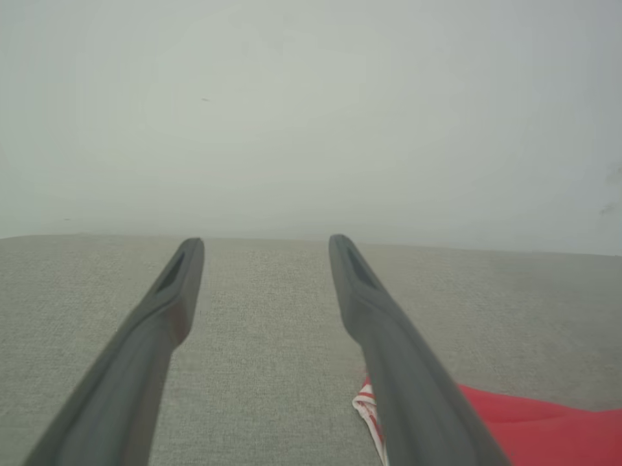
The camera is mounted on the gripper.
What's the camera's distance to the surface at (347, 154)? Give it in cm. 57.3 centimeters, roughly.
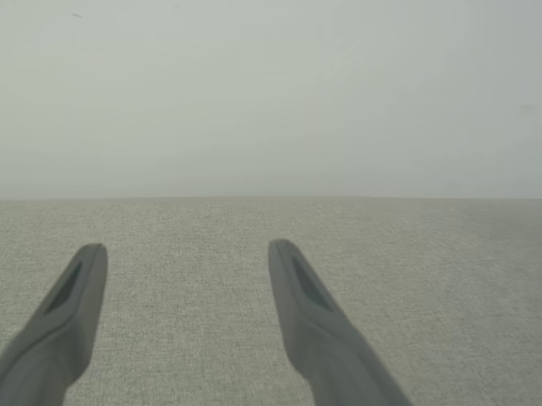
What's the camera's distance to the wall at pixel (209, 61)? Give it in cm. 53.4 centimeters, roughly.
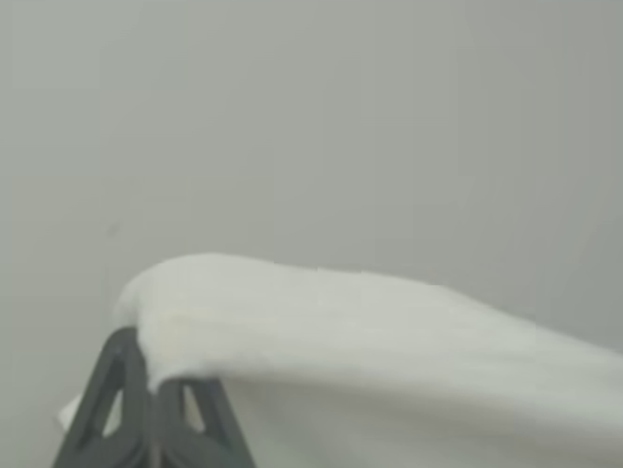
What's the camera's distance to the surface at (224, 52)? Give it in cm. 42.5 centimeters, roughly.
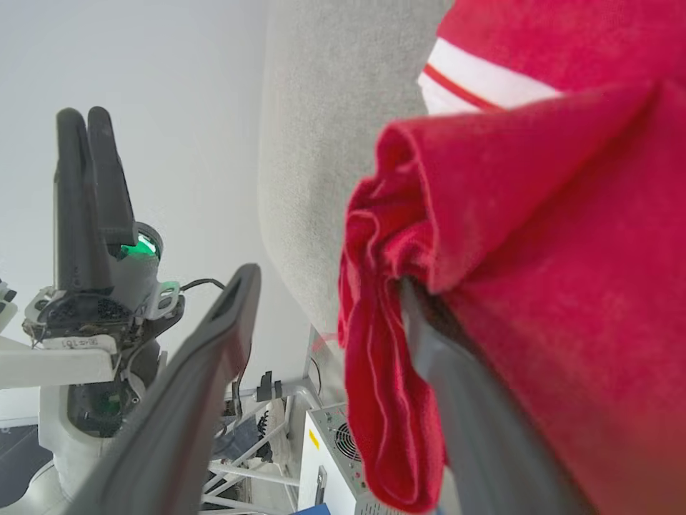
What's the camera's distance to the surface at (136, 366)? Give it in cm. 19.9 centimeters, roughly.
